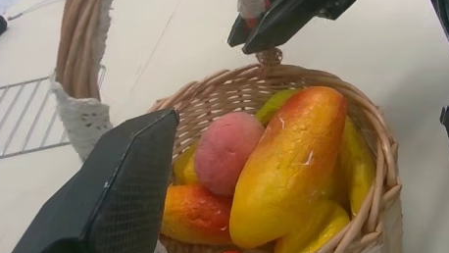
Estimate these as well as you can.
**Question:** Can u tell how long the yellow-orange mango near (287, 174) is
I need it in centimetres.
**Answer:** Around 11 cm, longest side.

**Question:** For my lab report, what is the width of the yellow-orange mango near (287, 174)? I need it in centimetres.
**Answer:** Just about 5 cm.

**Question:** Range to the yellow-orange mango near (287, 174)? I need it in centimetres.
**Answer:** About 23 cm.

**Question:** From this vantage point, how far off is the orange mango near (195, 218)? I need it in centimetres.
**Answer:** About 26 cm from the camera.

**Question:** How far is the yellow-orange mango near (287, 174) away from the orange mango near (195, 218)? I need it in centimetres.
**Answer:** Approximately 8 cm.

